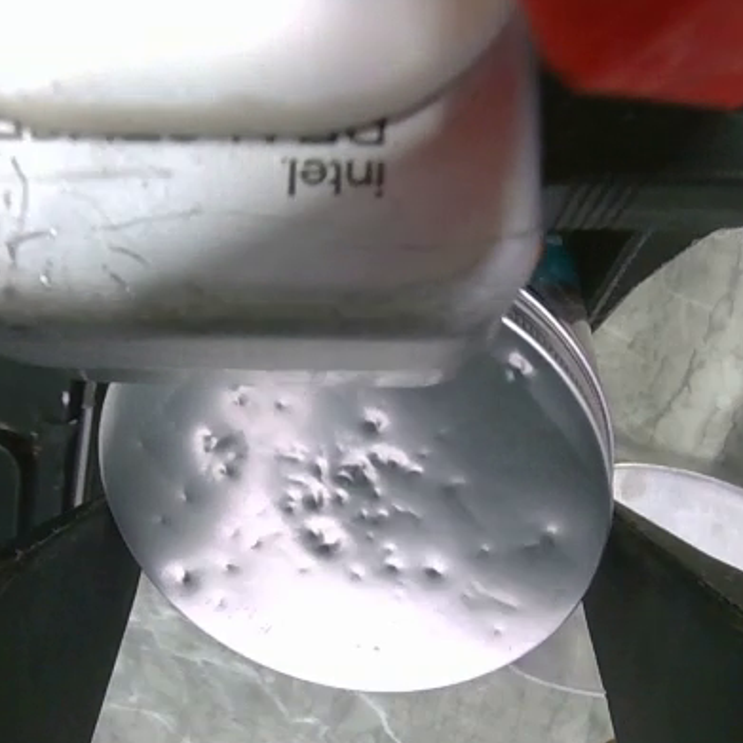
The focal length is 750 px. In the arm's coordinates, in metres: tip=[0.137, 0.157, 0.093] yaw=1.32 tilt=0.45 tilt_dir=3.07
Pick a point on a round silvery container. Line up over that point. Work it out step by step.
Round silvery container: at (361, 536)
Going straight down, the gripper lands at: (352, 510)
Gap right in the picture ≈ 0.006 m
Gap up in the picture ≈ 0.011 m (as if seen from straight overhead; perspective puts the point's pixel below the landing spot)
Picture right, in the arm's axes = (cos(yaw), sin(yaw)) = (cos(1.32), sin(1.32)) = (0.248, 0.969)
Picture up, in the arm's axes = (-sin(yaw), cos(yaw)) = (-0.969, 0.248)
Move = gap right * picture right + gap up * picture up = 0.006 * (0.248, 0.969) + 0.011 * (-0.969, 0.248) = (-0.009, 0.009) m
Target = tip + move = (0.137, 0.157) + (-0.009, 0.009) = (0.128, 0.166) m
Distance to move = sqrt((-0.009)^2 + 0.009^2) = 0.013 m
Lined up before the move (within 0.02 m)? 0.013 < 0.02, so yes
